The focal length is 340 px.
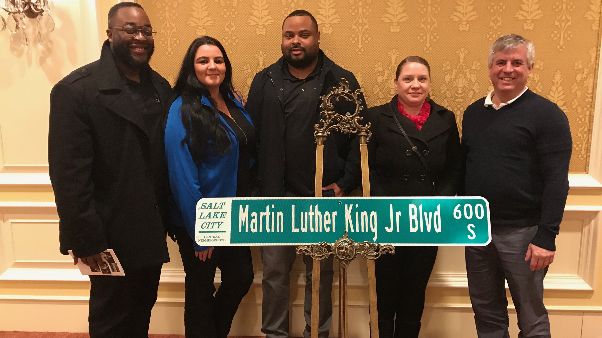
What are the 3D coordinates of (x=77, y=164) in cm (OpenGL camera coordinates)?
(-96, 2, -147)

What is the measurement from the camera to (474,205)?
1.33 m

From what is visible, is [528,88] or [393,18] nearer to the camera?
[528,88]

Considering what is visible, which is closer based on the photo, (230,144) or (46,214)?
(230,144)

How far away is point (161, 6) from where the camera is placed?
89.0 inches

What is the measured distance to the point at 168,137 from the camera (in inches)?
65.3

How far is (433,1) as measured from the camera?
217cm

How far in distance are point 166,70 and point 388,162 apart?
1.59 m

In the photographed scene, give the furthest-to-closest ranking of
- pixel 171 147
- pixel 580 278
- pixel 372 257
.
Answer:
pixel 580 278 → pixel 171 147 → pixel 372 257

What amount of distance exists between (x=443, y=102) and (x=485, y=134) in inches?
22.3

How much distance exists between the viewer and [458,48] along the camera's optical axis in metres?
2.21

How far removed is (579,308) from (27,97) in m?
3.96

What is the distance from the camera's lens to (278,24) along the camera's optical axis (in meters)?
2.24

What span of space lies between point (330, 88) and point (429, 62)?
774 millimetres

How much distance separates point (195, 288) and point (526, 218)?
5.80 feet

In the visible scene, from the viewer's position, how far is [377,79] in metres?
2.27

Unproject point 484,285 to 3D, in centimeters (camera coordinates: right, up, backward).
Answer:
(101, -64, -189)

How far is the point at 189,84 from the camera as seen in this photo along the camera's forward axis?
1759 millimetres

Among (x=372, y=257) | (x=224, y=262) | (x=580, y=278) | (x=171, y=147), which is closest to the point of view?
(x=372, y=257)

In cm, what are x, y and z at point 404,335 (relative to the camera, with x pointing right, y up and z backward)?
(62, -100, -207)

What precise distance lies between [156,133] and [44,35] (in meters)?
1.31

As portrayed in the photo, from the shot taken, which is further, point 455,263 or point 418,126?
point 455,263

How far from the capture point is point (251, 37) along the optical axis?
227 cm
